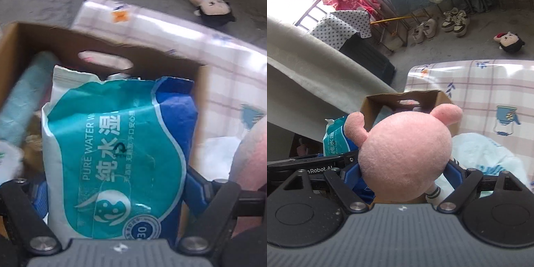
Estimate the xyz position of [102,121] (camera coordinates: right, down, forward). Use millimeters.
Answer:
(-14, -5, 117)

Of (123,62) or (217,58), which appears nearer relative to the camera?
(123,62)

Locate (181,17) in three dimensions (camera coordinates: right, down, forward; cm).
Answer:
(21.1, -49.5, 101.8)

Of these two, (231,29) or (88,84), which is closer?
(88,84)

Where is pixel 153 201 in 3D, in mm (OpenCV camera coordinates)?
(10, 32, 120)

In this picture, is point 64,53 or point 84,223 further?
point 64,53

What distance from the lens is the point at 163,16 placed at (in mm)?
483

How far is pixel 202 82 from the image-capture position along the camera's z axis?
313 millimetres

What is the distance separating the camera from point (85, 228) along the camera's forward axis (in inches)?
4.60

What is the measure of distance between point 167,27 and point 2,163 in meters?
0.383

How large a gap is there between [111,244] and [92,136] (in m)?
0.061

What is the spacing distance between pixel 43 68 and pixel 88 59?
7.3 centimetres

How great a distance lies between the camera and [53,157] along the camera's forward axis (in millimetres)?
115

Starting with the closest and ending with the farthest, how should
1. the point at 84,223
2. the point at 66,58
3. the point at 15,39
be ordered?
the point at 84,223 → the point at 15,39 → the point at 66,58

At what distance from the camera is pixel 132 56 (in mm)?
347

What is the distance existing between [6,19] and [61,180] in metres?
1.069

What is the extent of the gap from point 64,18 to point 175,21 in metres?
0.649

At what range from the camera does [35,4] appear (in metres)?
0.959

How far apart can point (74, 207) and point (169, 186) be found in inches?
1.81

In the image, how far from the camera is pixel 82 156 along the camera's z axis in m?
0.116

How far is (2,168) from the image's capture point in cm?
30.7

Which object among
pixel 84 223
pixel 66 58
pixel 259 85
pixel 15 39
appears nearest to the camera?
pixel 84 223

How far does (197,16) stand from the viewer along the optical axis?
980mm
